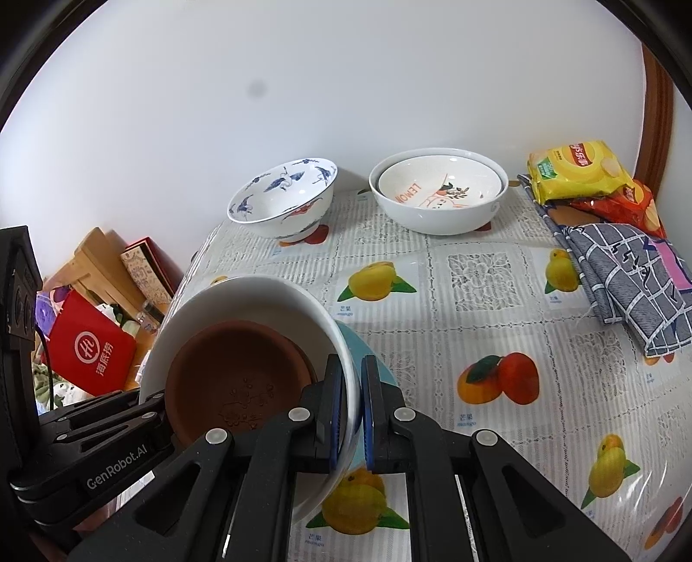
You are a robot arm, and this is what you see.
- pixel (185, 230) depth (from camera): 0.565 meters
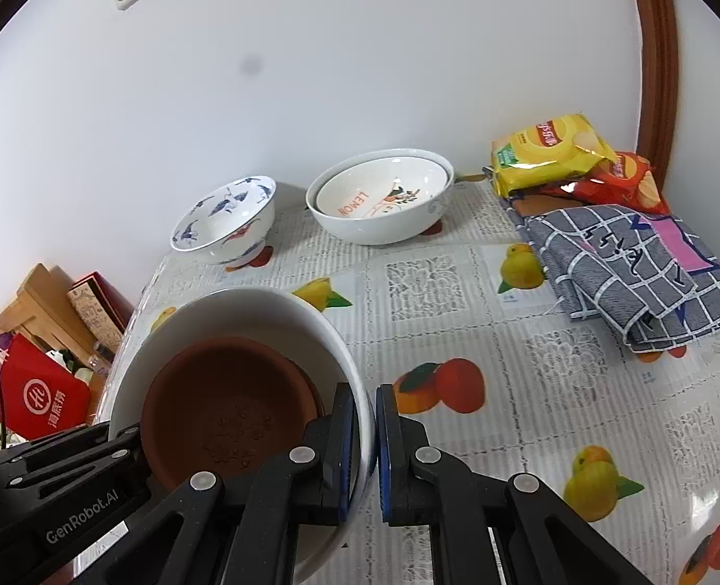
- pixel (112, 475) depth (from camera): 0.065 meters
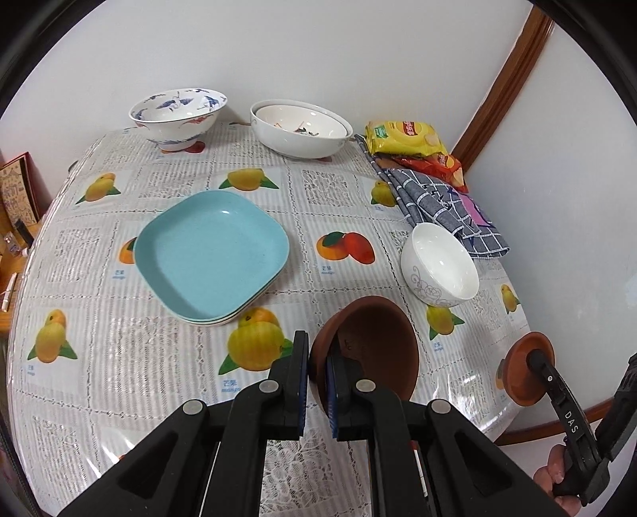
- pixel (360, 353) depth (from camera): 0.138 meters
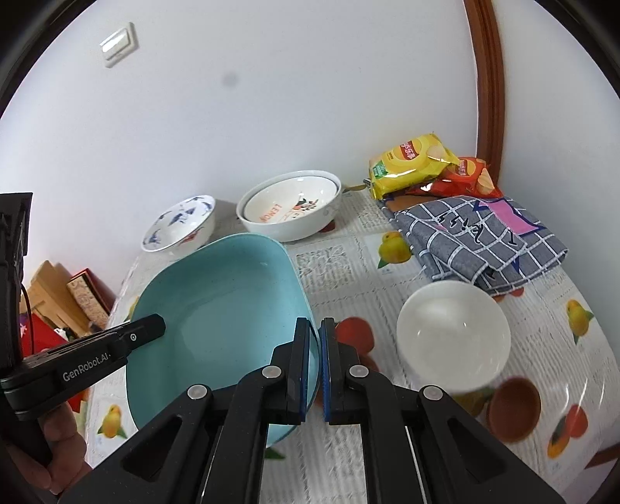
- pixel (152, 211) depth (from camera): 0.485 meters
